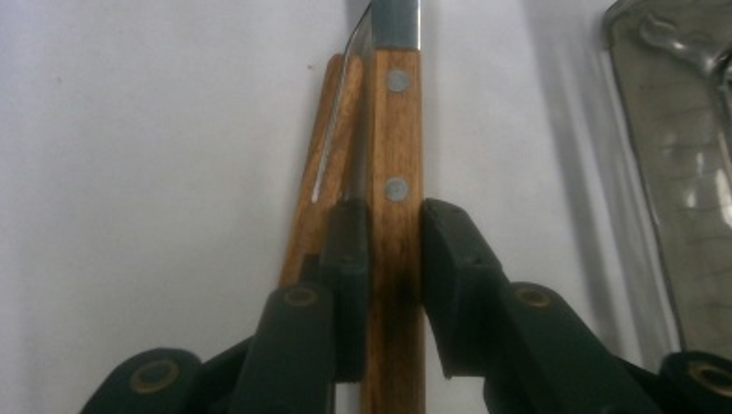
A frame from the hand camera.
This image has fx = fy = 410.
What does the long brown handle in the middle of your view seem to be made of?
It seems to be made of wood.
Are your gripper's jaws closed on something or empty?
Closed on a handle
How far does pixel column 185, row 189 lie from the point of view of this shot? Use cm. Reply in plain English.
Roughly 10.9 cm from the viewpoint.
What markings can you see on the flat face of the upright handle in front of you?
It has two round, silvery rivets, one above the other.
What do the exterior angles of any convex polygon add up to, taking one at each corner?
They always add up to 360 degrees.
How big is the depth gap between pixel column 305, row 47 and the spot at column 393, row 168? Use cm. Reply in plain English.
It's 3.1 cm farther away.
